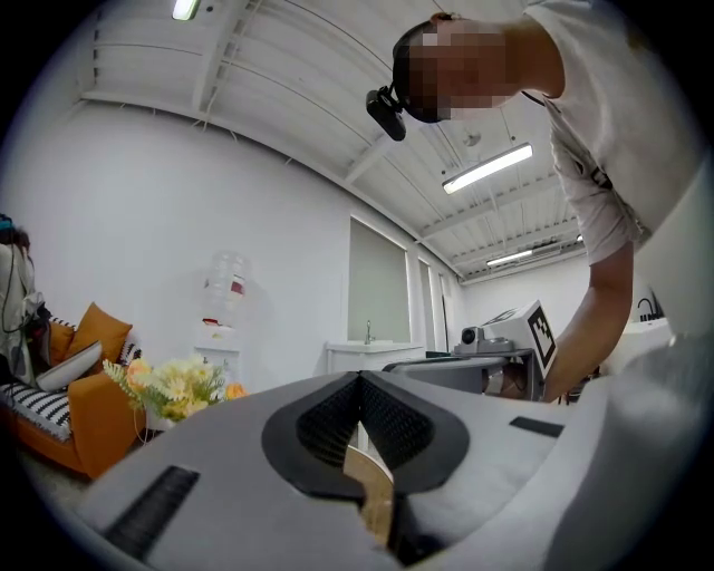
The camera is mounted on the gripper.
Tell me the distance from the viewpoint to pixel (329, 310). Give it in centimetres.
166.2
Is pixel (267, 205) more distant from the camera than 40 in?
Yes
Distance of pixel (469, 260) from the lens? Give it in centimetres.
399.5
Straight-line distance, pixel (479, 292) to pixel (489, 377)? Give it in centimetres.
593.5
